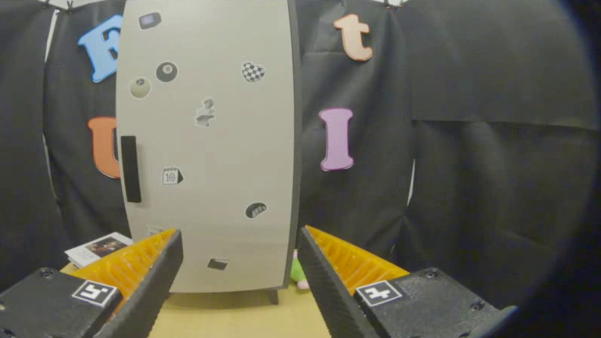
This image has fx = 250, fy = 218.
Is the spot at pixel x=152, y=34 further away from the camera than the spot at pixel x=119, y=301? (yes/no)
yes
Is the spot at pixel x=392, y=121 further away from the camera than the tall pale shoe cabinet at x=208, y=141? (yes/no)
yes
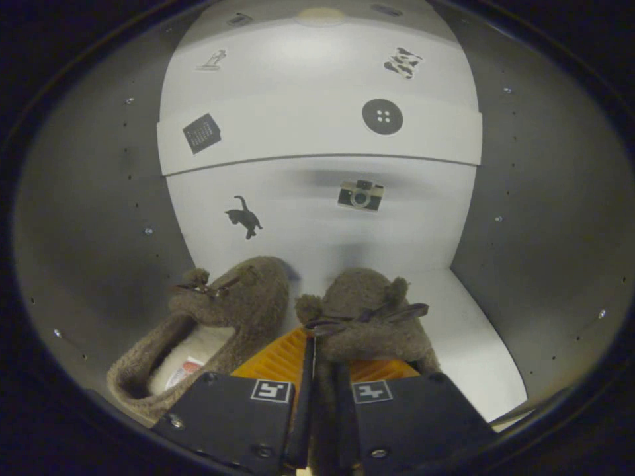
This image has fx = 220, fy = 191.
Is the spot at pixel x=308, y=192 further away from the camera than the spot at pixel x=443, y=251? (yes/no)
no
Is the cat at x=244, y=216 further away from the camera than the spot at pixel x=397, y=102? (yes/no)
yes
